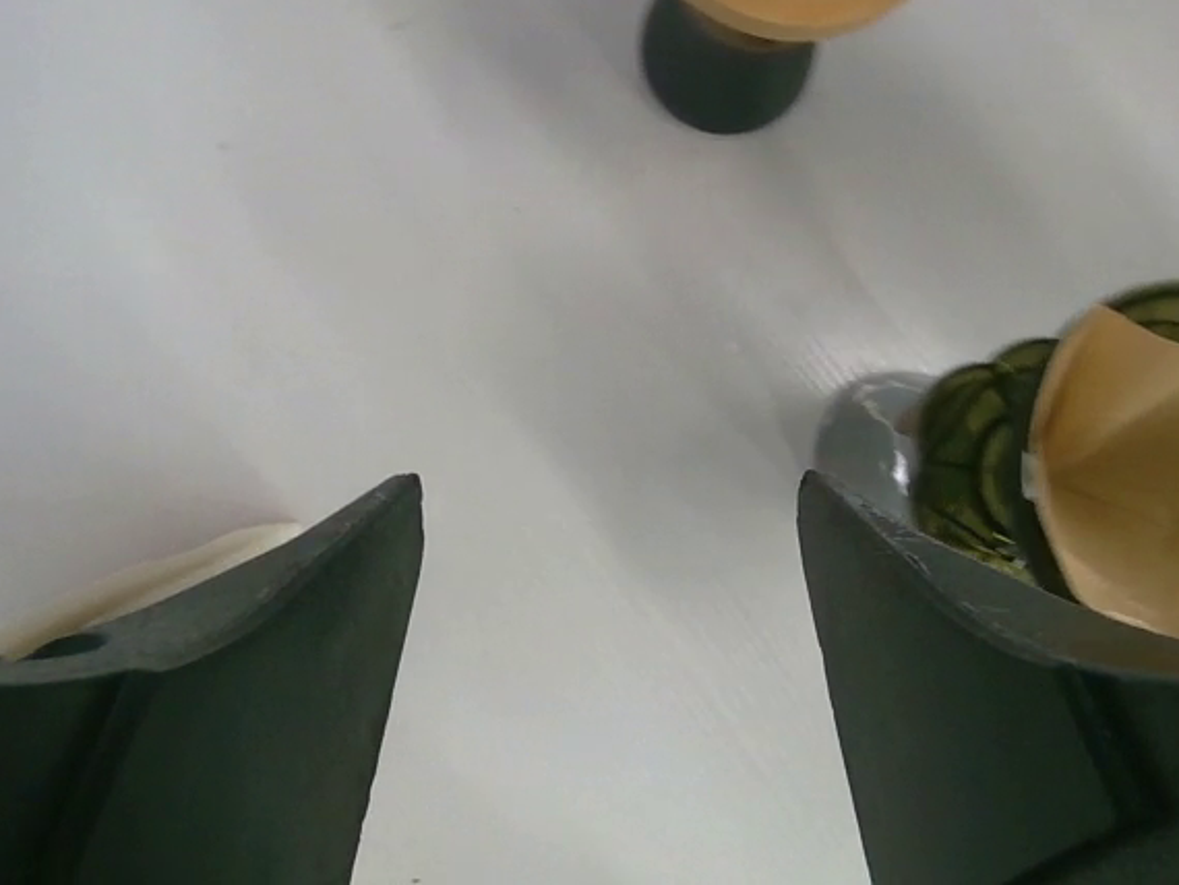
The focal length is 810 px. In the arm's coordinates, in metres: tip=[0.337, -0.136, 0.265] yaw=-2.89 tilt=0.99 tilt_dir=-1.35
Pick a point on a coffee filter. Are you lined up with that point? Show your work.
Coffee filter: pixel (1161, 493)
Going straight down, the gripper lands at: (592, 479)
Offset right in the picture ≈ 0.163 m
Offset up in the picture ≈ -0.004 m
Picture right, in the arm's axes = (cos(yaw), sin(yaw)) = (cos(-2.89), sin(-2.89)) = (-0.969, -0.249)
Picture up, in the arm's axes = (-sin(yaw), cos(yaw)) = (0.249, -0.969)
Move = offset right × picture right + offset up × picture up = 0.163 × (-0.969, -0.249) + (-0.004) × (0.249, -0.969) = (-0.159, -0.037) m
Goal = tip + move = (0.337, -0.136) + (-0.159, -0.037) = (0.178, -0.173) m
Distance to move = √((-0.159)² + (-0.037)²) = 0.163 m
Lined up (within 0.02 m)? 0.163 ≥ 0.02, so no
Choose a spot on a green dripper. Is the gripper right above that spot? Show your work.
Green dripper: pixel (975, 451)
Going straight down, the gripper lands at: (592, 479)
Offset right in the picture ≈ 0.121 m
Offset up in the picture ≈ 0.009 m
Picture right, in the arm's axes = (cos(yaw), sin(yaw)) = (cos(-2.89), sin(-2.89)) = (-0.969, -0.249)
Picture up, in the arm's axes = (-sin(yaw), cos(yaw)) = (0.249, -0.969)
Move = offset right × picture right + offset up × picture up = 0.121 × (-0.969, -0.249) + 0.009 × (0.249, -0.969) = (-0.115, -0.039) m
Goal = tip + move = (0.337, -0.136) + (-0.115, -0.039) = (0.222, -0.175) m
Distance to move = √((-0.115)² + (-0.039)²) = 0.121 m
Lined up (within 0.02 m)? 0.121 ≥ 0.02, so no
